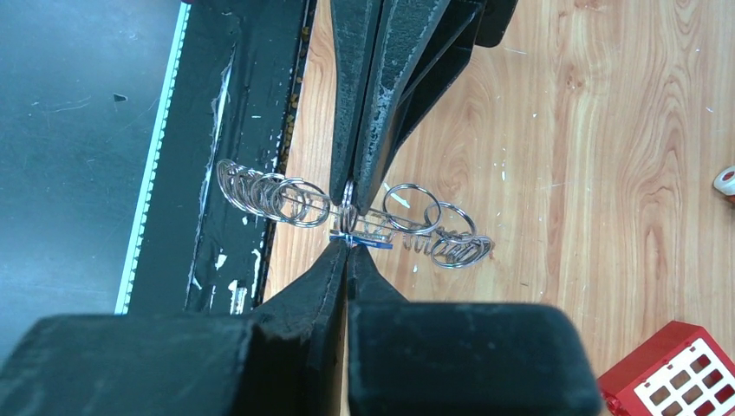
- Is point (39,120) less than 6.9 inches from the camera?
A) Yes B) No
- B)
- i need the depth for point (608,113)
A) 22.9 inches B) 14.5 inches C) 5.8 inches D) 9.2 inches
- B)
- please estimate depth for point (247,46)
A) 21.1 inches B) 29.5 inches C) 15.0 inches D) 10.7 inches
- C)
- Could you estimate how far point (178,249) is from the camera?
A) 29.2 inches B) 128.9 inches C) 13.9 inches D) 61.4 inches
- C)
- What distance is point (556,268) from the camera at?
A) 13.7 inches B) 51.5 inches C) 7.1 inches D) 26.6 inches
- A)
